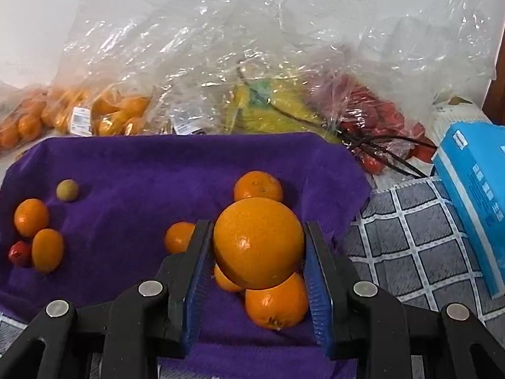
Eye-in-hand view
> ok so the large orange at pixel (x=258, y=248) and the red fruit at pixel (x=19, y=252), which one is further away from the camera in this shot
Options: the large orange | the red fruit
the red fruit
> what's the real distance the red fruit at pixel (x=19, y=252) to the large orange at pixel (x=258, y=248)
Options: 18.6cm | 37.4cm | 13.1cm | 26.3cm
26.3cm
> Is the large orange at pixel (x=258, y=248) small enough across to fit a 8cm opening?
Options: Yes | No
Yes
